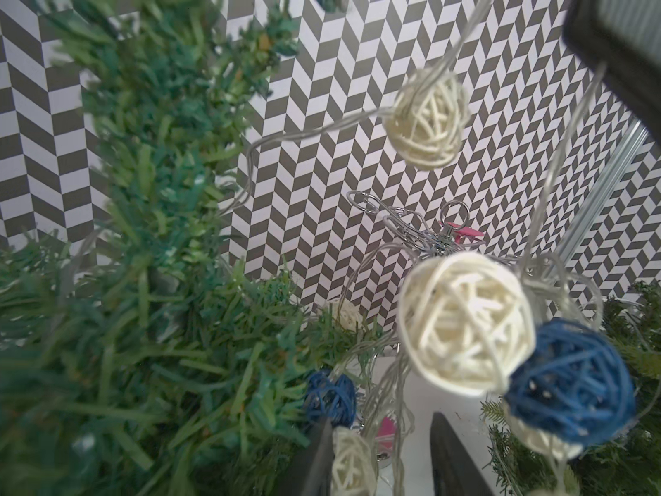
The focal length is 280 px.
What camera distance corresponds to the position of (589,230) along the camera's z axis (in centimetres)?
63.9

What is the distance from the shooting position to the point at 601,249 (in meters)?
0.61

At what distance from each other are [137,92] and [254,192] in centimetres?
34.7

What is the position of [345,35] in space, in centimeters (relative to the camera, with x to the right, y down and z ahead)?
(2.2, -25.1, 35.3)

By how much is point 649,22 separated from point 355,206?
1.345 ft

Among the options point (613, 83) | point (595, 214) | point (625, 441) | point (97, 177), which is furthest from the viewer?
point (595, 214)

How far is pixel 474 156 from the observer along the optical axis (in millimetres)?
485

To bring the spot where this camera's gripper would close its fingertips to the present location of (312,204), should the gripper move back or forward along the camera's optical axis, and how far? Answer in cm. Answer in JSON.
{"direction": "forward", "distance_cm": 35.4}

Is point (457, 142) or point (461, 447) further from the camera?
point (457, 142)

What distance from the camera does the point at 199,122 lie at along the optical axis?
80mm

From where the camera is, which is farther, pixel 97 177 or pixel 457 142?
pixel 97 177

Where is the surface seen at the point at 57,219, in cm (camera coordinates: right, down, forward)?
(-32.0, -3.1, 35.9)

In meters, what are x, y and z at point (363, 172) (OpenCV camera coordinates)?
(0.056, -0.114, 0.445)

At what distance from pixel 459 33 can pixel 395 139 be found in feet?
1.36

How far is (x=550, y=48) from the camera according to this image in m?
0.43

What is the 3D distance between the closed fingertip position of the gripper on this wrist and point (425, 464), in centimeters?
44.7

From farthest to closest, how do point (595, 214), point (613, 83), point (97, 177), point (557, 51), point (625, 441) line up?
point (595, 214) > point (557, 51) > point (97, 177) > point (625, 441) > point (613, 83)

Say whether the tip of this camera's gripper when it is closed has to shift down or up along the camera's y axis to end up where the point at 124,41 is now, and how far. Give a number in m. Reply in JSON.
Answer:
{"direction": "up", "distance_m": 0.098}

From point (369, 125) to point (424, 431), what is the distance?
0.49m

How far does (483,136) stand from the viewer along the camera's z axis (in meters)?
0.47

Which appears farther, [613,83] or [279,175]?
[279,175]

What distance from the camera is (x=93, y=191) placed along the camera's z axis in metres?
0.36

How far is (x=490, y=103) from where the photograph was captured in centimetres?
44.6

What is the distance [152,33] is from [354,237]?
435 mm

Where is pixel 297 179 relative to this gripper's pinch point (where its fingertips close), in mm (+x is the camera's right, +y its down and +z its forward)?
(-56, -147, 329)

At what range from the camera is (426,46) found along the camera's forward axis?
0.38m
